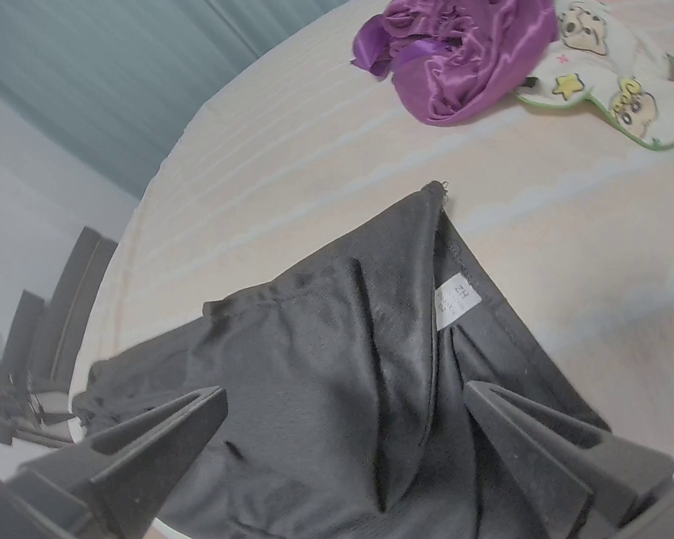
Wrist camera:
The distance from the camera to the point at (x=415, y=418) is 0.12 m.
The point at (x=281, y=202) and the point at (x=444, y=393) are 0.22 m apart.
In camera coordinates, the point at (x=261, y=220) has a depth of 0.27 m.
Of the point at (x=281, y=202) and the point at (x=444, y=393), the camera is closer to the point at (x=444, y=393).
The point at (x=253, y=72) sits deeper in the scene than the point at (x=503, y=284), by 0.69 m.
From the viewpoint of this photo, the point at (x=569, y=372) is 0.09 m away.
